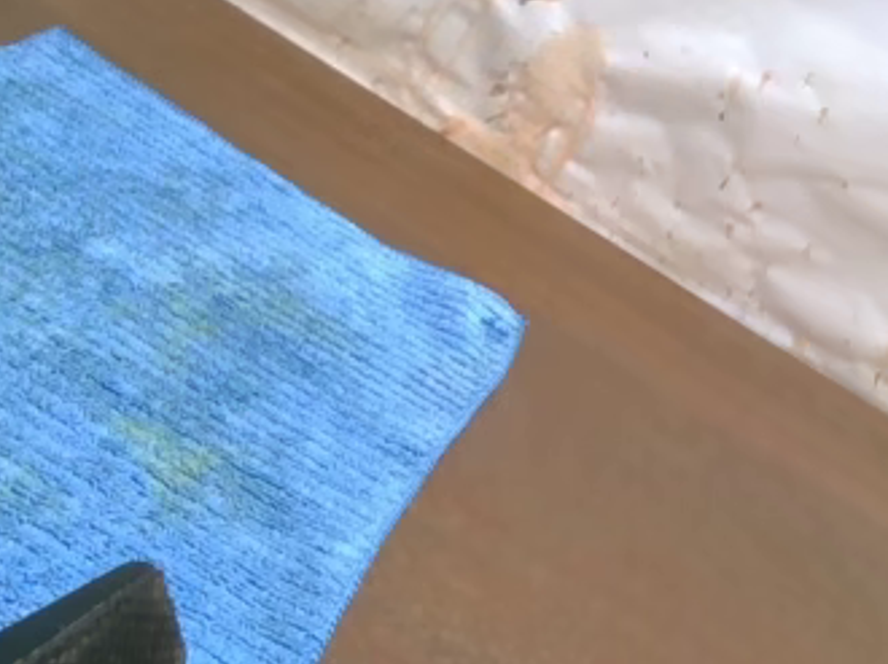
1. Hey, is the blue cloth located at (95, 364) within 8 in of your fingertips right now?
no
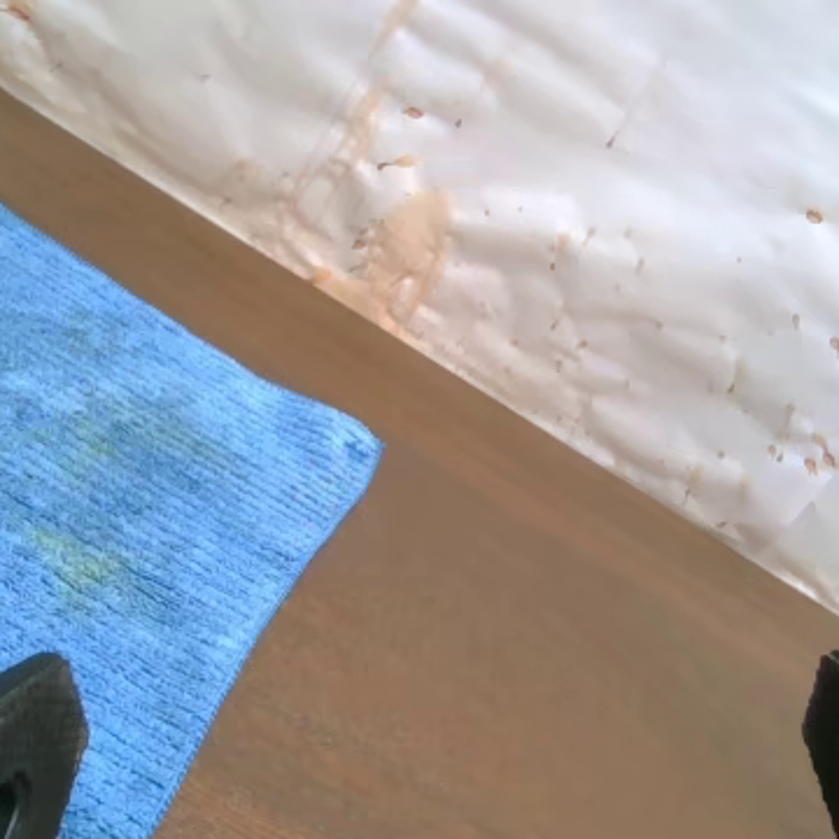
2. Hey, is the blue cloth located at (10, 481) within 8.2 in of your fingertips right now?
no
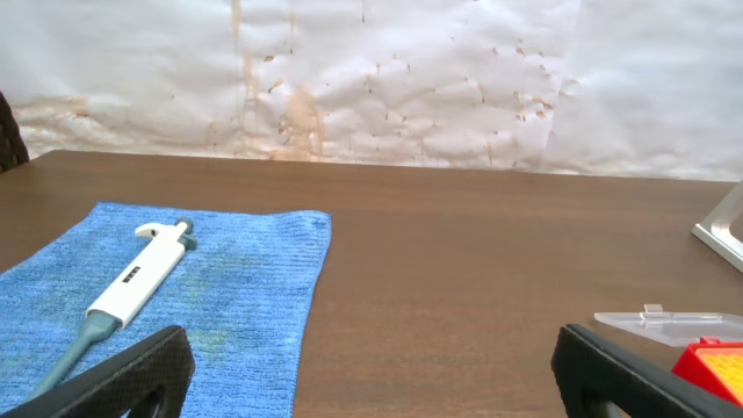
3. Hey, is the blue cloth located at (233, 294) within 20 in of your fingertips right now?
yes
